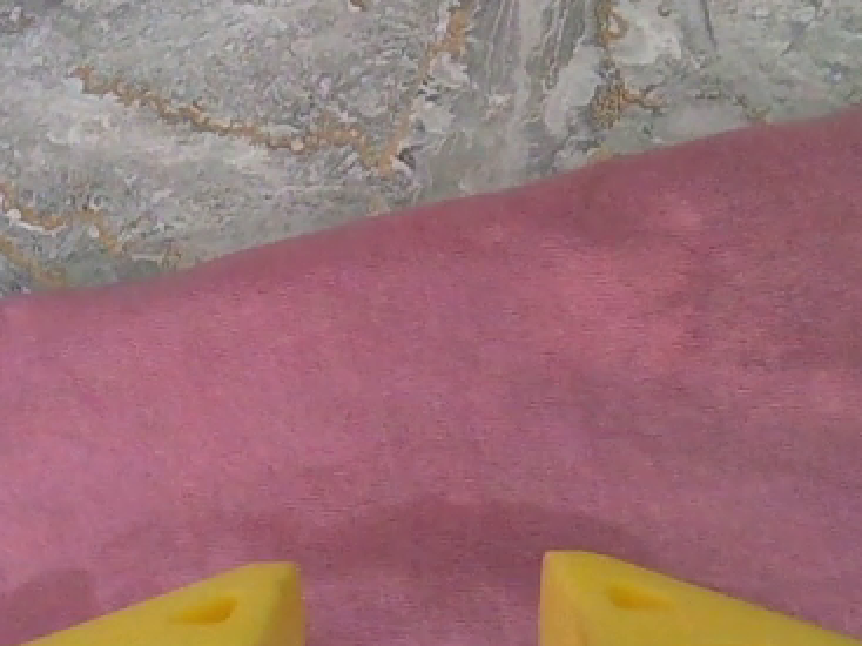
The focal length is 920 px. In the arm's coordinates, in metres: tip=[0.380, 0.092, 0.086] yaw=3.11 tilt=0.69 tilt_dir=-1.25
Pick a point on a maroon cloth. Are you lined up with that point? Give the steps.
Maroon cloth: pixel (780, 369)
Spot straight below the gripper: (518, 539)
Error right in the image ≈ 0.042 m
Error up in the image ≈ 0.025 m
Image right, in the arm's axes = (cos(yaw), sin(yaw)) = (cos(3.11), sin(3.11)) = (-1.000, 0.032)
Image up, in the arm's axes = (-sin(yaw), cos(yaw)) = (-0.032, -1.000)
Move = error right × image right + error up × image up = 0.042 × (-1.000, 0.032) + 0.025 × (-0.032, -1.000) = (-0.043, -0.024) m
Target = tip + move = (0.380, 0.092) + (-0.043, -0.024) = (0.337, 0.068) m
Length of the move = √((-0.043)² + (-0.024)²) = 0.049 m
Lined up (within 0.02 m)? 0.049 ≥ 0.02, so no
